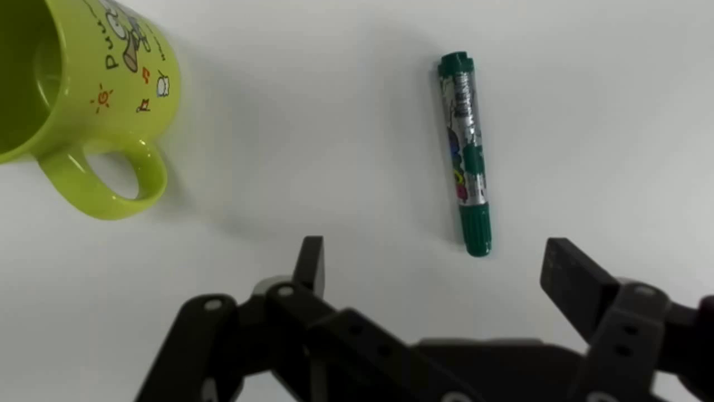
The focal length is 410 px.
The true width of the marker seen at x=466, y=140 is 18 millimetres.
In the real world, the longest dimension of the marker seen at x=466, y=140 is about 120 millimetres.
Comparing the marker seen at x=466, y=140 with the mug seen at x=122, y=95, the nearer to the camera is the mug.
